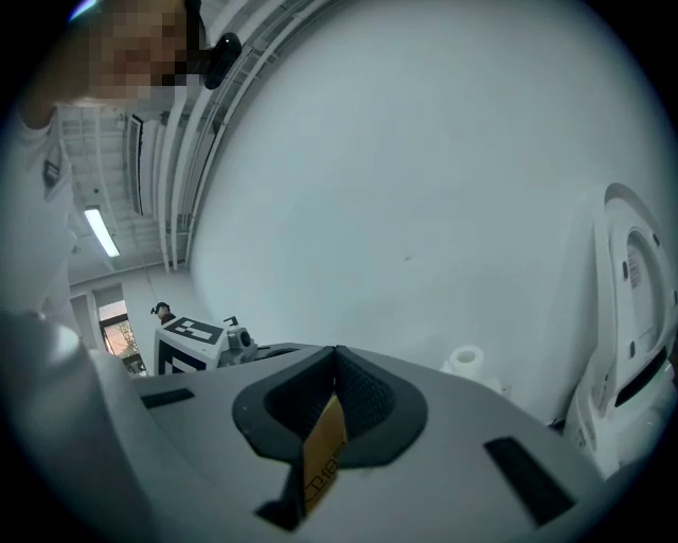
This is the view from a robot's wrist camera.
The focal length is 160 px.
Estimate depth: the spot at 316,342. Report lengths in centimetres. Maybe 78.9 centimetres.
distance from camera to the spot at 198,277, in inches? Depth: 80.6 inches.
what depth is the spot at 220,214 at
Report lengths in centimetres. About 119.5 centimetres.
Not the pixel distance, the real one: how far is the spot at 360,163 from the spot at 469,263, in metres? I'd say 0.475 metres.
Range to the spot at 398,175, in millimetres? I'd estimate 444 millimetres.
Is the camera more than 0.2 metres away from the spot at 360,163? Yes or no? Yes
